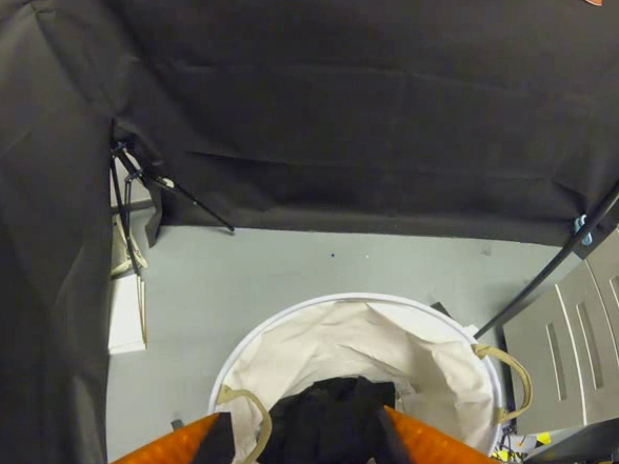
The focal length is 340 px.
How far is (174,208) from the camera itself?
3.532ft

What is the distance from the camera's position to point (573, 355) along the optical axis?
514 mm

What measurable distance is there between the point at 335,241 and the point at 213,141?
0.548m

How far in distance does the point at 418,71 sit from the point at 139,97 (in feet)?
2.285

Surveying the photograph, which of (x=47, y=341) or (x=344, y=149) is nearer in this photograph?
(x=47, y=341)

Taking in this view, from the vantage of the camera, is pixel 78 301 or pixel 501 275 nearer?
pixel 78 301

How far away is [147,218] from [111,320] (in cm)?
41.5

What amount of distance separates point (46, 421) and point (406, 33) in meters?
1.308

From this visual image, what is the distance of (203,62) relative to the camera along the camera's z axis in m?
0.686

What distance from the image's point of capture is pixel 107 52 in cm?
59.2

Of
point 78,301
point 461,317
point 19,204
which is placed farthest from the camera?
point 461,317

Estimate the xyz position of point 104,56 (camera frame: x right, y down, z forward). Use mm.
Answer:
(-479, -507, 595)

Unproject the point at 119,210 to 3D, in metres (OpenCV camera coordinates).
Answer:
(-0.575, -0.089, 0.909)

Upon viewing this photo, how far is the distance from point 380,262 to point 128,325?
0.835 meters

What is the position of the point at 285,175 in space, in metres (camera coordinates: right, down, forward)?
(-0.070, -0.195, 0.997)

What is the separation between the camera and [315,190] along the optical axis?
1.052 m

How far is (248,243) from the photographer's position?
3.651 ft

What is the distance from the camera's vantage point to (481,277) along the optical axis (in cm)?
108.0

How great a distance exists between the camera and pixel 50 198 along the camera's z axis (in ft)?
2.066

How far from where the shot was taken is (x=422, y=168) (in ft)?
3.096

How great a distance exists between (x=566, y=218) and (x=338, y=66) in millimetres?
915

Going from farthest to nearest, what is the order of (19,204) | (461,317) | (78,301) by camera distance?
(461,317) > (78,301) > (19,204)

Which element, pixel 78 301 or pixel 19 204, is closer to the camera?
pixel 19 204
